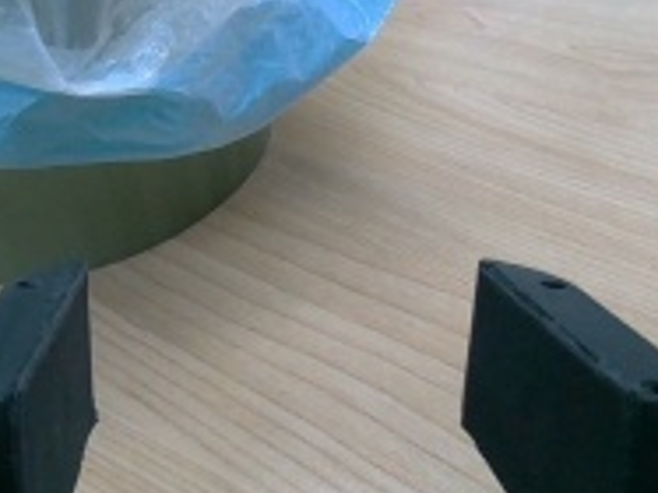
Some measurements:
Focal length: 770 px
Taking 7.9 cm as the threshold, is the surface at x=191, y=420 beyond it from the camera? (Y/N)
Y.
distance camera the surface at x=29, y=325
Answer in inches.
3.2 in.
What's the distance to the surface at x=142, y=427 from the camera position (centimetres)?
19.1 cm.
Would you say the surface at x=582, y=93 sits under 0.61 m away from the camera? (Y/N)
Y.
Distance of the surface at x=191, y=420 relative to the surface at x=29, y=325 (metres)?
0.118 m.
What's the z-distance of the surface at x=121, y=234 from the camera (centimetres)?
23.6 cm.
